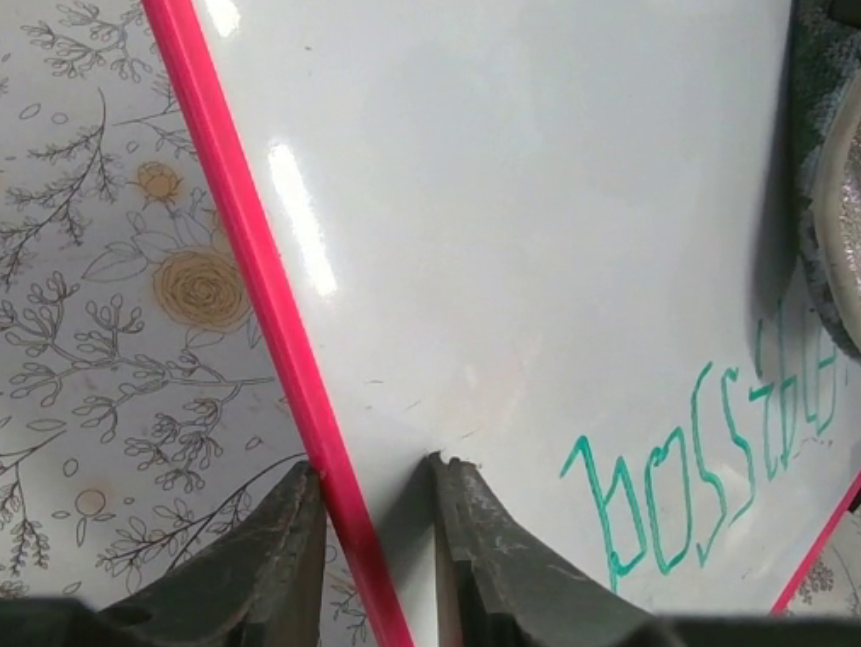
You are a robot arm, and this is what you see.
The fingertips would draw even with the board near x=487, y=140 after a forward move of five centimetres.
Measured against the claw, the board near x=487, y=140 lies right.
